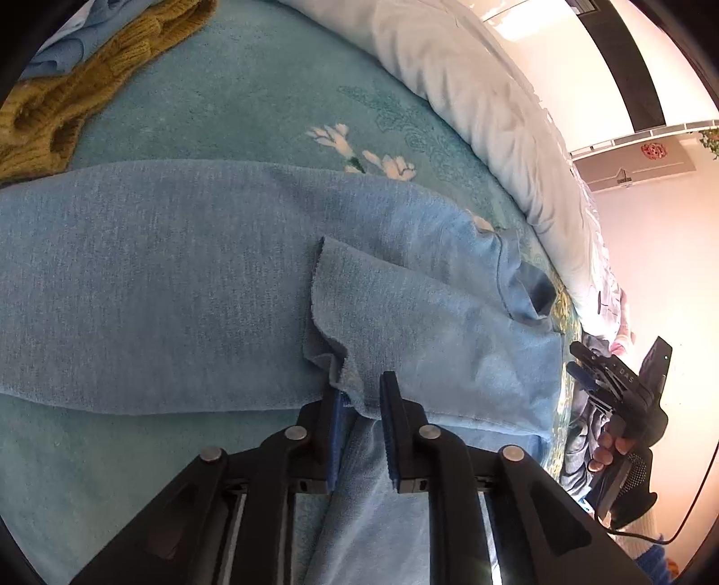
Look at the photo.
How far from the camera would you say the point at [506, 111] is? In cm, please.
22.2 cm, roughly.

Checking: how far is the point at [191, 382] from my camera right now? In cm, please.
The camera is 9.4 cm from the point at [191, 382].

The point at [469, 184] — depth? In cm, please.
About 23.7 cm from the camera.

Let me know the depth of the point at [251, 455]. In cm, please.
About 6.8 cm from the camera.

Checking: how far is the point at [251, 455] from the point at [230, 404]? In cm, please.
Roughly 3.9 cm.

which one is more distant the point at [573, 419] or the point at [422, 294]
The point at [573, 419] is farther.

Where along the depth axis is the point at [230, 404], counting from the camera? In cm, please.
The point at [230, 404] sits about 10.1 cm away.

